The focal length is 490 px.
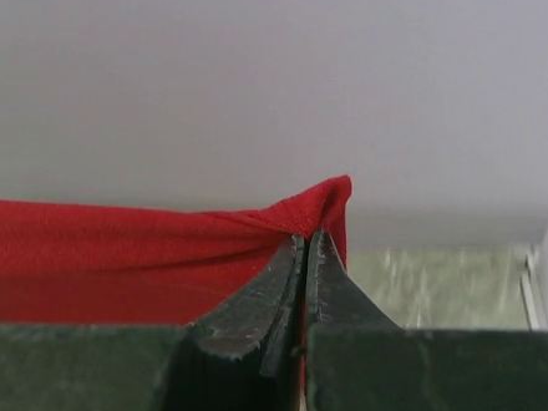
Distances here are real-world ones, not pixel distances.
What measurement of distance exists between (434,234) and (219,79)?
34.9 cm

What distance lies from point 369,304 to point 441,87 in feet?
1.206

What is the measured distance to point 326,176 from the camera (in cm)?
54.0

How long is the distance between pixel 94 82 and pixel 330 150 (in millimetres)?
231

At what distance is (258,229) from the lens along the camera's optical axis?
15.5 cm

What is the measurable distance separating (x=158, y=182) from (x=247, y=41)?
24.2 centimetres

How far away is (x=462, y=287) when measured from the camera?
609mm

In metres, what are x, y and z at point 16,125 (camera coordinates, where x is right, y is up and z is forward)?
(-0.258, 0.082, 0.518)

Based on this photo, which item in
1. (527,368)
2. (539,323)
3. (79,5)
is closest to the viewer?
(527,368)

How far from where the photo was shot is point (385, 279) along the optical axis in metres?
0.637

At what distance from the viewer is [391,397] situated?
31mm

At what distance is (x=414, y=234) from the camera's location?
62.4 cm

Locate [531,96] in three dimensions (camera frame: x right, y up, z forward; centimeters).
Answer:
(22.8, 9.6, 40.8)

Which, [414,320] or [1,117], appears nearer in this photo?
[1,117]

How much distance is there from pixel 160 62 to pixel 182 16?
0.057 meters

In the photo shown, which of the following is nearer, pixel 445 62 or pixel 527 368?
pixel 527 368

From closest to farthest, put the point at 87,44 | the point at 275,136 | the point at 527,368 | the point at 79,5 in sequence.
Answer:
the point at 527,368 < the point at 79,5 < the point at 87,44 < the point at 275,136

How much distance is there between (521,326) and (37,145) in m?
0.586

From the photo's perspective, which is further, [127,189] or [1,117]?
[127,189]

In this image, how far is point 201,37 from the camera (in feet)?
1.301

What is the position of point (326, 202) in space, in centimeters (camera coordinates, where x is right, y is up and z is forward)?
(1.6, 0.1, 14.2)

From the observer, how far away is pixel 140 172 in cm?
56.7

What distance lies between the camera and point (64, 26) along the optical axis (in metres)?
0.402
